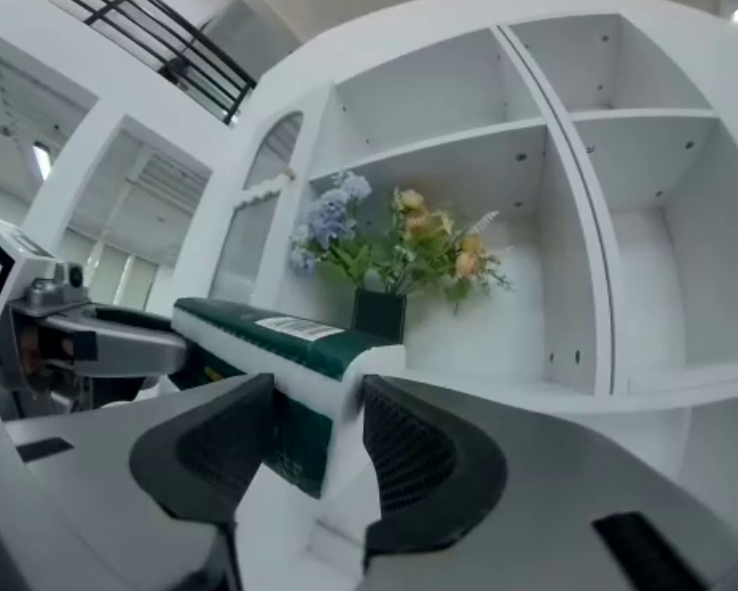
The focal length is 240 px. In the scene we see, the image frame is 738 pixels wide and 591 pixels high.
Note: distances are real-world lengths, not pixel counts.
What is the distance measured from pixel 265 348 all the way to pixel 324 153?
0.462 m

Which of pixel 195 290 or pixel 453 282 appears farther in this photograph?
pixel 195 290

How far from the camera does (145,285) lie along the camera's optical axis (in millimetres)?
4816

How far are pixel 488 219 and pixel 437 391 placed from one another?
0.290 meters

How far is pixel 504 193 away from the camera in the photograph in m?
0.371

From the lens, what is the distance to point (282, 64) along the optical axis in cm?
154.9

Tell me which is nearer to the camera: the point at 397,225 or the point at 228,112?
the point at 397,225

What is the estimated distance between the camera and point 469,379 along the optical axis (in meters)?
0.430

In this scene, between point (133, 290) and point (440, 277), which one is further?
point (133, 290)

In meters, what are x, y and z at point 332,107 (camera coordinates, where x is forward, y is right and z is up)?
(0.461, -0.074, 0.445)

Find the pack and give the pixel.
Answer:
(282, 332)

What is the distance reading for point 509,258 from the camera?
1.449 feet

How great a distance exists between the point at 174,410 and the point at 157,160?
100.78 inches

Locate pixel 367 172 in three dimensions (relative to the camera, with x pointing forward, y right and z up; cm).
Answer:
(36.5, 0.2, 20.1)

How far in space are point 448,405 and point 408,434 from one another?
0.017 m

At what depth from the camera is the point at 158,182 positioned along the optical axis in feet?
5.631

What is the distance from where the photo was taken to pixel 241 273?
1.385ft

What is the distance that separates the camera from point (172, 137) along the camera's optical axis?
110.2cm
